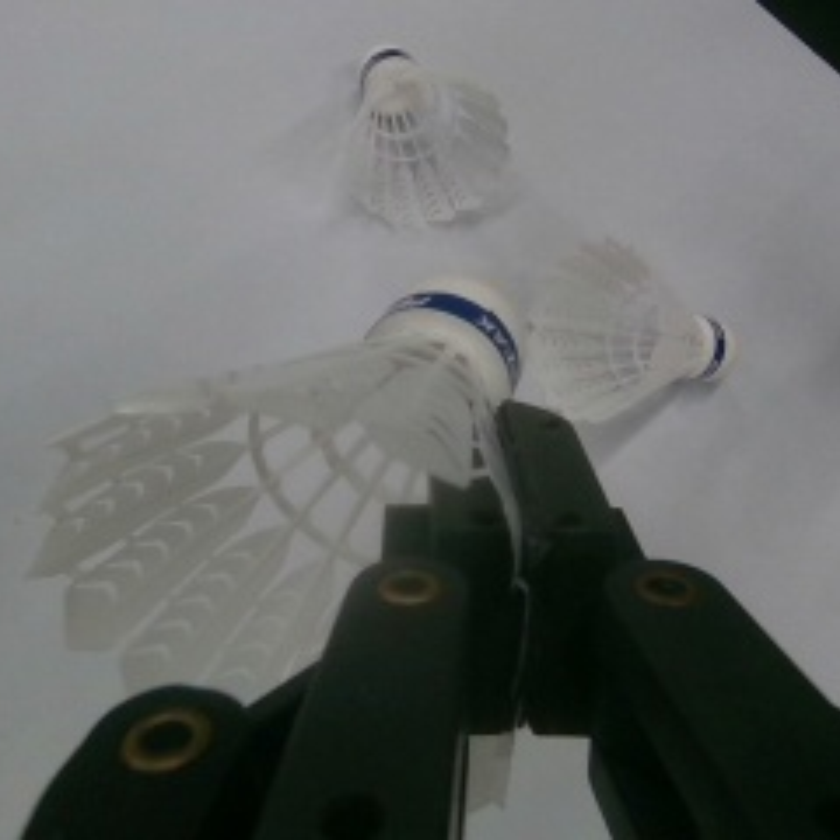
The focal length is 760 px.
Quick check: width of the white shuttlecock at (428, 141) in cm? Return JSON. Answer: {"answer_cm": 6.5}
